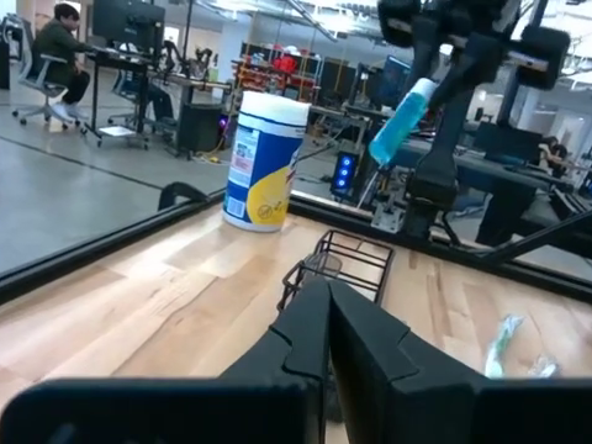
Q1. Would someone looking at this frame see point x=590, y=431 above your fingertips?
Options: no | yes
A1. no

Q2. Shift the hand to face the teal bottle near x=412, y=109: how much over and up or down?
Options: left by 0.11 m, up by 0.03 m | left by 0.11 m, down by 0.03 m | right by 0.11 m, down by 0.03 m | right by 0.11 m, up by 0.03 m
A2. right by 0.11 m, up by 0.03 m

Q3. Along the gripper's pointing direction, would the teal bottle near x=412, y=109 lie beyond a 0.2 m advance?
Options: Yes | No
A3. Yes

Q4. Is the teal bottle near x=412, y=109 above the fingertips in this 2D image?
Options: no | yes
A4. yes

